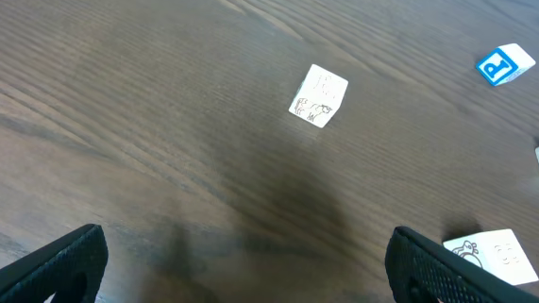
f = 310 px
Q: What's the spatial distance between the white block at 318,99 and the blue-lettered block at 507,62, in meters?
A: 0.229 m.
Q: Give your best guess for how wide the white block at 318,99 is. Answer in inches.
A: 1.2 in.
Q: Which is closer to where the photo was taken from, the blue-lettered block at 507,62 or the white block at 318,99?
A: The white block.
